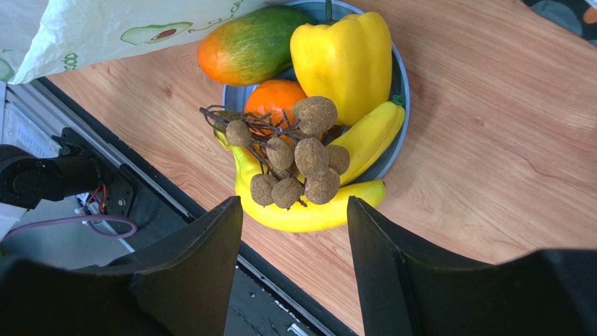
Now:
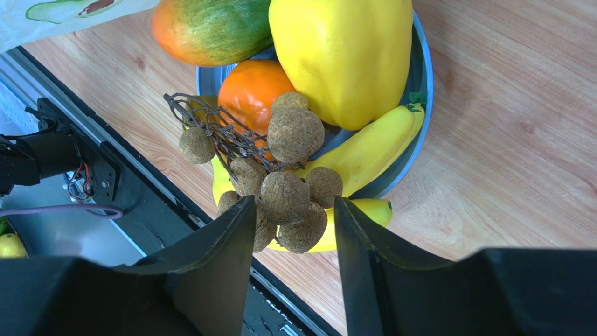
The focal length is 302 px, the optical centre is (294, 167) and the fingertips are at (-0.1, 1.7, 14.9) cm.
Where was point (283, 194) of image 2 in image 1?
[312, 149]
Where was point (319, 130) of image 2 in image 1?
[335, 110]
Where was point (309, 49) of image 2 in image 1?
[322, 63]
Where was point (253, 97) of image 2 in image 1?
[275, 104]
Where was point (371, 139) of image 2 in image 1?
[368, 124]
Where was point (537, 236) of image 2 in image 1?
[498, 206]
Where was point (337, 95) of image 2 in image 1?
[342, 95]
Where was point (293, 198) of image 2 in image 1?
[319, 153]
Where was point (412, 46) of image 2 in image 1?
[392, 63]
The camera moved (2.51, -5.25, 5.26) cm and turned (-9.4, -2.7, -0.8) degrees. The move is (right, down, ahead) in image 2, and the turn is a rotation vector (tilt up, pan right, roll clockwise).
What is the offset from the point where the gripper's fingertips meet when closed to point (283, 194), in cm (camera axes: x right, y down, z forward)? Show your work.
Same point in image 1: (312, 149)
Lens distortion: small
With the camera's turn undone = (312, 149) rotated by (9.4, 2.7, 0.8) degrees = (328, 99)
Shift in y = 99 - 194 = -95 px
Pixels from centre = 99 - 167 = -68 px
Depth = (focal length * move down - pixels from centre * move ahead) / shift = (302 * (-5.25) - (-68) * 5.26) / (-95) = (-1585.5 - (-357.68)) / (-95) = -1227.82 / (-95) = 12.9 cm
Right of the camera = (x - centre x) * depth / focal length = (283 - 294) * 12.9 / 302 = -0.5 cm
Down from the camera = (y - centre y) * depth / focal length = (194 - 167) * 12.9 / 302 = 1.2 cm
From the fingertips = (right, down, depth) - fingertips = (-0.5, 1.2, 12.9) - (-0.1, 1.7, 14.9) = (-0.4, -0.5, -2.0) cm
Between the fingers? no
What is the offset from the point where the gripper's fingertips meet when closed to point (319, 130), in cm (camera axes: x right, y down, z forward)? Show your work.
Same point in image 1: (335, 110)
Lens distortion: small
With the camera's turn undone = (335, 110) rotated by (9.4, 2.7, 0.8) degrees = (353, 57)
Shift in y = 57 - 130 = -73 px
Pixels from centre = 57 - 167 = -110 px
Depth = (focal length * move down - pixels from centre * move ahead) / shift = (302 * (-5.25) - (-110) * 5.26) / (-73) = (-1585.5 - (-578.6)) / (-73) = -1006.9 / (-73) = 13.8 cm
Right of the camera = (x - centre x) * depth / focal length = (319 - 294) * 13.8 / 302 = 1.1 cm
Down from the camera = (y - centre y) * depth / focal length = (130 - 167) * 13.8 / 302 = -1.7 cm
From the fingertips = (right, down, depth) - fingertips = (1.1, -1.7, 13.8) - (-0.1, 1.7, 14.9) = (1.2, -3.4, -1.1) cm
Between the fingers? no
